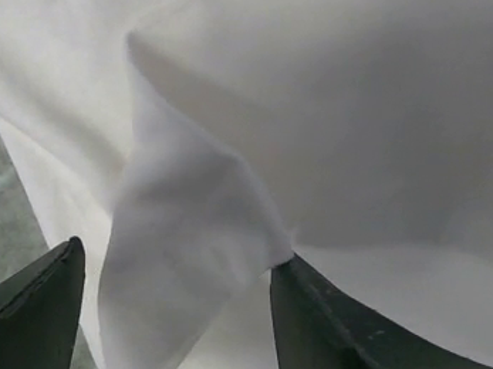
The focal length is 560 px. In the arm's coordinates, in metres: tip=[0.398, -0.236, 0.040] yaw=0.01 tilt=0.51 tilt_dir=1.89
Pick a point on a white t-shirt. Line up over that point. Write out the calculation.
White t-shirt: pixel (226, 80)
Going straight down, the gripper lands at: (178, 252)
Offset right in the image: about 0.009 m
Offset up in the image: about 0.045 m
Image right, in the arm's axes = (cos(yaw), sin(yaw)) = (cos(0.01), sin(0.01)) = (1.000, 0.010)
Image up, in the arm's axes = (-sin(yaw), cos(yaw)) = (-0.010, 1.000)
Move = offset right * image right + offset up * image up = 0.009 * (1.000, 0.010) + 0.045 * (-0.010, 1.000) = (0.009, 0.045) m
Goal = tip + move = (0.398, -0.236) + (0.009, 0.045) = (0.407, -0.191) m
Length of the move = sqrt(0.009^2 + 0.045^2) = 0.046 m
Already lined up (within 0.02 m)? 0.046 >= 0.02, so no
